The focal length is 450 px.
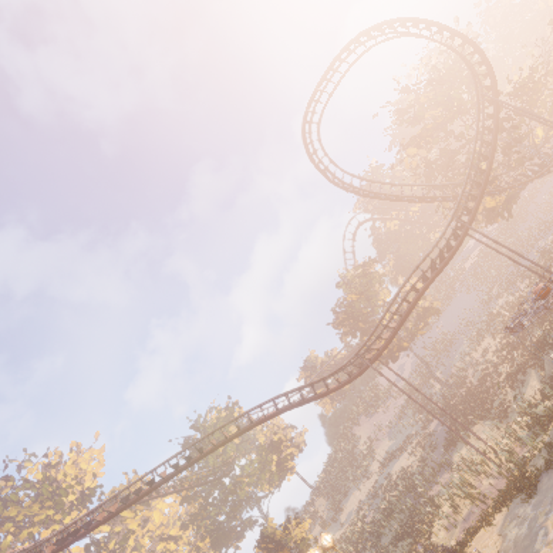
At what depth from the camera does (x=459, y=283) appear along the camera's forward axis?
254 feet

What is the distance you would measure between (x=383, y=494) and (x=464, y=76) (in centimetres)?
3949

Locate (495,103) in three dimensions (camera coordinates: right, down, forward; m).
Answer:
(13.66, -10.97, 28.17)

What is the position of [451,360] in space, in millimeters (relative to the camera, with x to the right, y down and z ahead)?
(20433, 9530, 55426)

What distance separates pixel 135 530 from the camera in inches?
2093

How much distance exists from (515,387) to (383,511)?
1765 centimetres

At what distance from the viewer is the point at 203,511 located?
55685mm

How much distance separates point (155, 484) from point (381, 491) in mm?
27104

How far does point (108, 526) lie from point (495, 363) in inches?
1774

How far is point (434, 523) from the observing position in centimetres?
2821

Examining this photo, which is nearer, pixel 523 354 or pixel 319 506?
pixel 523 354

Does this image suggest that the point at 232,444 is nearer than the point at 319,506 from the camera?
Yes

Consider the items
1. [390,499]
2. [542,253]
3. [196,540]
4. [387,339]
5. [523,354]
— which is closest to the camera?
[387,339]

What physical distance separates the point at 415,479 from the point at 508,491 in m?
17.5

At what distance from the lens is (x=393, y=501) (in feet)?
138

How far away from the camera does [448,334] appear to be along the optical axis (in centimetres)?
6333

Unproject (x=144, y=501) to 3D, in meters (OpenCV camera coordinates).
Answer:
(-14.07, 23.42, 49.82)

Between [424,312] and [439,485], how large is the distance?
58.2 ft

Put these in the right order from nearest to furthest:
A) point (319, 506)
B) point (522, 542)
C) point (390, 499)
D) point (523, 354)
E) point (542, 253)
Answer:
point (522, 542) → point (523, 354) → point (390, 499) → point (542, 253) → point (319, 506)

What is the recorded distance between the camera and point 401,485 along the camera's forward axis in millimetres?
40661

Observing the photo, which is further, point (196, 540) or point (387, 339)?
point (196, 540)

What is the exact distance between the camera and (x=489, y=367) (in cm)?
4283

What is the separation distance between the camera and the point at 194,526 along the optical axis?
58.9 m
